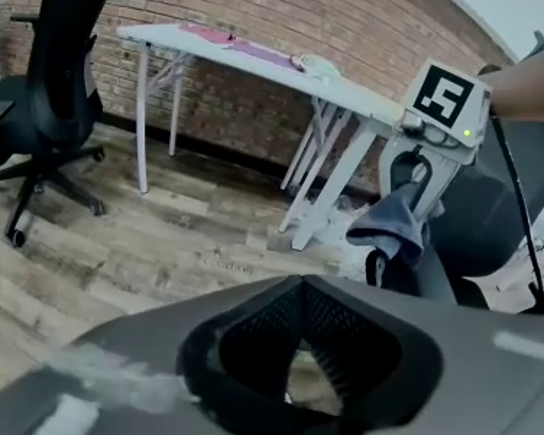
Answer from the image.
Along the viewing direction, how far away is pixel (346, 70) in mm? No need to be exact. Answer: Close to 909 millimeters.
Along the viewing direction, how far away is pixel (308, 51) in mm? No need to be exact. Answer: It's about 859 millimeters away.
Tell me if pixel (248, 101) is beyond 600 millimeters from the camera. (Y/N) Answer: Y
How much deeper does pixel (158, 94) sit in the image than pixel (158, 0) in mm? No need to be exact. Answer: Roughly 383 millimeters farther from the camera.
Compute the depth of pixel (279, 78) in camera coordinates. Measure in mm. No need to be exact. Answer: About 513 millimeters.
Give me the direct distance from pixel (430, 152) to pixel (158, 0). Measure in mm. No need to be exact. Answer: roughly 1334 millimeters
